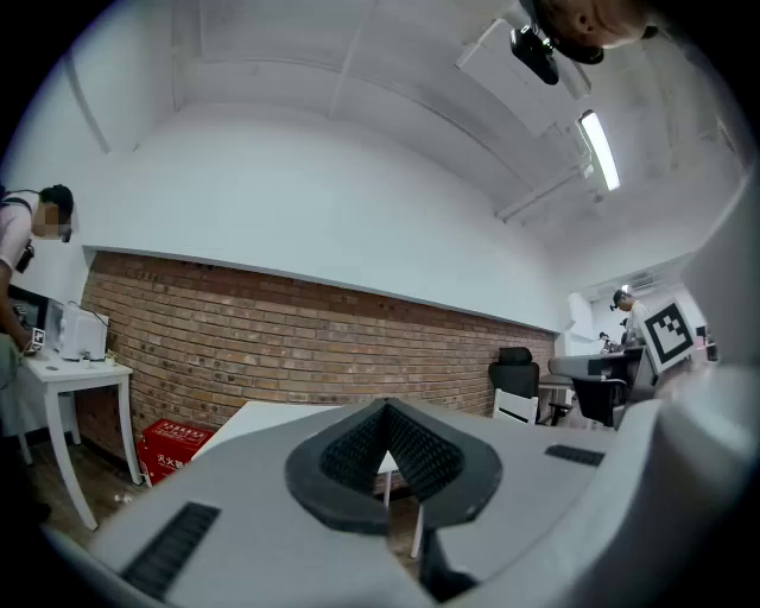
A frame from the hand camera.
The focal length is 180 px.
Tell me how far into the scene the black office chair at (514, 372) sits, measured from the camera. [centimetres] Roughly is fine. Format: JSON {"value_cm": 135}
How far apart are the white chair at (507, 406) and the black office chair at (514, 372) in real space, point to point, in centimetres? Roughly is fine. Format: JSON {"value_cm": 70}
